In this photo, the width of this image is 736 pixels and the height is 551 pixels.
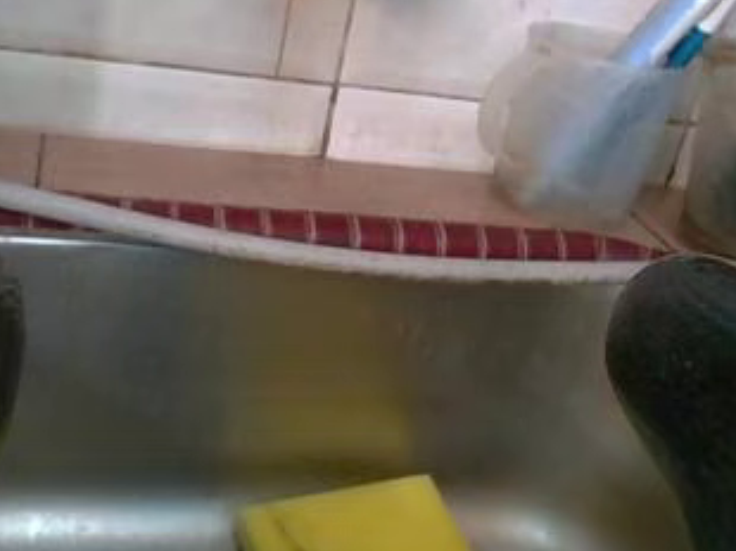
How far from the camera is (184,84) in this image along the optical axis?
1.383 ft

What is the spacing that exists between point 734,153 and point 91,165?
0.27m

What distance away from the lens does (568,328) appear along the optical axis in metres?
0.43

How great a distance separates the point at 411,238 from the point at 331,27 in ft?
0.35

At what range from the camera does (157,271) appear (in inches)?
14.36

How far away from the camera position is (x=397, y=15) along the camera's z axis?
43.7cm

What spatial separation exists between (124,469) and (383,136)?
0.20 m

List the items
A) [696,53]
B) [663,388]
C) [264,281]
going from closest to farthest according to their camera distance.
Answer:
[663,388]
[264,281]
[696,53]

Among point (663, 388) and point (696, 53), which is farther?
point (696, 53)

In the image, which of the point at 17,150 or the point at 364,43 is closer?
the point at 17,150

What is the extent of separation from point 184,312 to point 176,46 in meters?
0.12

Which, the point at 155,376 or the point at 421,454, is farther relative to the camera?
the point at 421,454

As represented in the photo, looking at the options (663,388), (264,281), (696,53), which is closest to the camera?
(663,388)

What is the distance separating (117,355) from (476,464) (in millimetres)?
180

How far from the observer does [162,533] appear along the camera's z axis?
410 mm

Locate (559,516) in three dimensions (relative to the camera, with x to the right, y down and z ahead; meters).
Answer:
(0.088, 0.112, 0.468)

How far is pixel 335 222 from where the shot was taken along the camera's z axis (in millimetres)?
400

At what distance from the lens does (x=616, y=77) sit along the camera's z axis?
0.41 m

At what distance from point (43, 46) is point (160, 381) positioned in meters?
0.15

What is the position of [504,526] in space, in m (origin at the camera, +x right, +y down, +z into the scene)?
(0.063, 0.117, 0.468)

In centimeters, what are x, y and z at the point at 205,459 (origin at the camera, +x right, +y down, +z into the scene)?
(-7.1, 8.0, 41.8)

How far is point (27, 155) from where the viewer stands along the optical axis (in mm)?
389

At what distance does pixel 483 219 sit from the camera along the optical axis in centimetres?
43.7
